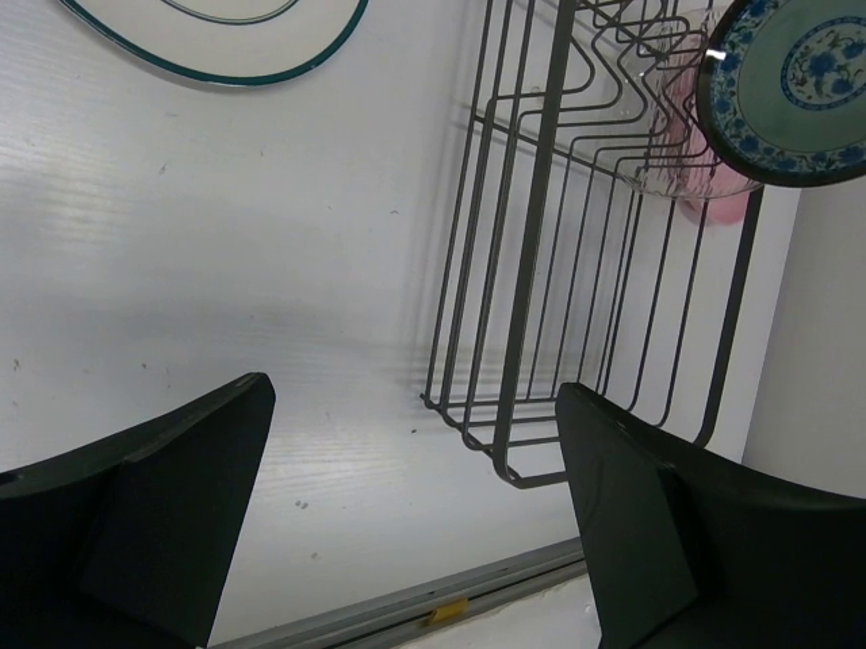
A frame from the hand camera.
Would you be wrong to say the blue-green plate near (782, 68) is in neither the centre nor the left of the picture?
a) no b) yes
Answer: a)
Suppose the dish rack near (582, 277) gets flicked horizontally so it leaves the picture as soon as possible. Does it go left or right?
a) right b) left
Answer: a)
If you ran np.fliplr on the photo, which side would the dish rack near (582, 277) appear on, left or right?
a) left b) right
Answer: a)
